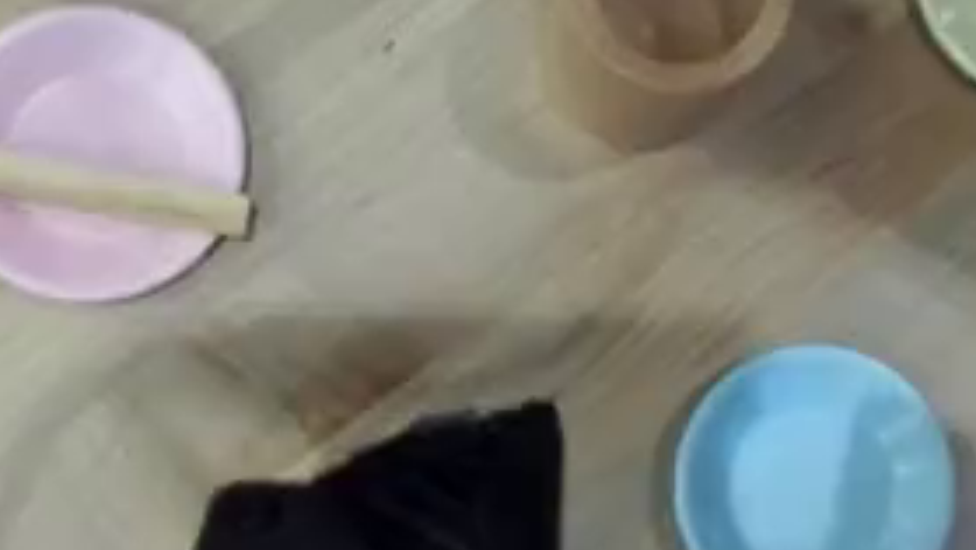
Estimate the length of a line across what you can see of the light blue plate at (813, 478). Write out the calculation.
Physical size: about 7.9 cm
Edges: (673, 490), (953, 490)
Apparent size = 953 - 673 = 280 px
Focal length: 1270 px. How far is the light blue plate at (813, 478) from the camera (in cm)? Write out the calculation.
Distance = focal length * physical size / apparent size = 1270 * 7.9 / 280 = 35.8 cm
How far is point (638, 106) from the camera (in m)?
0.328
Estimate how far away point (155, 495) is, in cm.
34.0
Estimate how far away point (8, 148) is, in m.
0.338
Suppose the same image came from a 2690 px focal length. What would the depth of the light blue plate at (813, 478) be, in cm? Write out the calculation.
Distance = focal length * physical size / apparent size = 2690 * 7.9 / 280 = 75.9 cm
